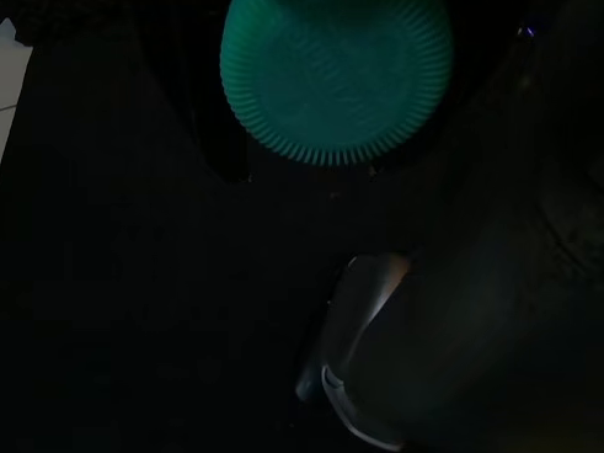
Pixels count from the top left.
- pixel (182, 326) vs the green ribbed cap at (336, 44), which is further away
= pixel (182, 326)
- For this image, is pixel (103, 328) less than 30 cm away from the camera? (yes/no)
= no
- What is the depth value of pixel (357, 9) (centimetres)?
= 6.5
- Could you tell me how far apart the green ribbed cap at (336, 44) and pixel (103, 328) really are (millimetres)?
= 566
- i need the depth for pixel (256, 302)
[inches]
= 22.9
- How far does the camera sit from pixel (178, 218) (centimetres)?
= 62.0
